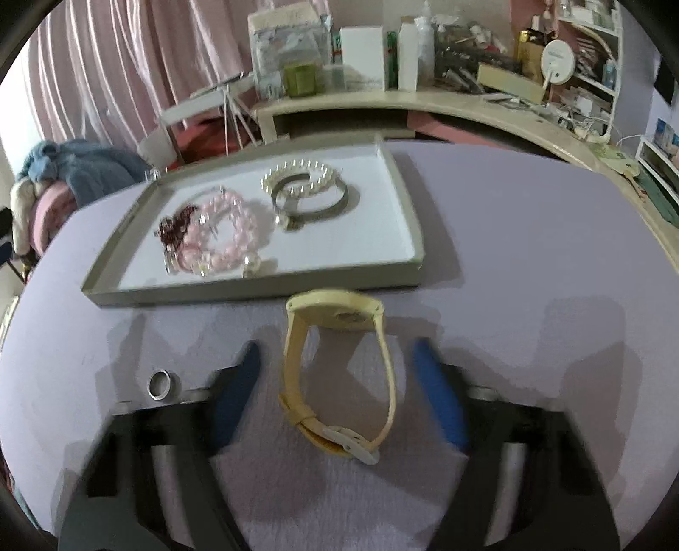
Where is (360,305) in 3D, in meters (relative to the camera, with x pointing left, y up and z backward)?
(-0.009, -0.013, -0.114)

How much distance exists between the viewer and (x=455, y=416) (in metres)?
0.07

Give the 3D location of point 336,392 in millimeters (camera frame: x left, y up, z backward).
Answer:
(1, -59, -124)

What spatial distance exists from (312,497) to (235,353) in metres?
0.09

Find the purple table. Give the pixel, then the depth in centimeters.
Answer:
[530,254], 16.4 centimeters

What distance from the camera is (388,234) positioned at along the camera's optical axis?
18.8 centimetres

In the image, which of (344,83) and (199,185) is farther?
(344,83)

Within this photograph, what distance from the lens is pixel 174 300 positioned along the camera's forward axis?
16.3 centimetres

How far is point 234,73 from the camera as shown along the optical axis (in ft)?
2.16

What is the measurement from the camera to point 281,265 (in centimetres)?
18.0

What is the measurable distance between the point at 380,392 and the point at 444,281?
3.20 inches

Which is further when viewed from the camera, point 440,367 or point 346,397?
point 346,397

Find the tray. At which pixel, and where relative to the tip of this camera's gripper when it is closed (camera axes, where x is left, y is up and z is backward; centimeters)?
(254, 292), offset (5.3, 2.6, -2.6)

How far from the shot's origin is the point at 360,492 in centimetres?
9.0

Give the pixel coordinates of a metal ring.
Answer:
(163, 385)

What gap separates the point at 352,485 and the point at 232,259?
16.5 cm

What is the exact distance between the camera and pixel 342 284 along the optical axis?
0.494 feet

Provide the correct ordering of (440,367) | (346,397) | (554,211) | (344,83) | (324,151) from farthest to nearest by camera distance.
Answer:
1. (344,83)
2. (324,151)
3. (554,211)
4. (346,397)
5. (440,367)

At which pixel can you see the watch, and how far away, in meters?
(339, 373), 0.130 meters

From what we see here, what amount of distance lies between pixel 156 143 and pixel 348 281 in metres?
0.65

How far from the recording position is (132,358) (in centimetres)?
14.2
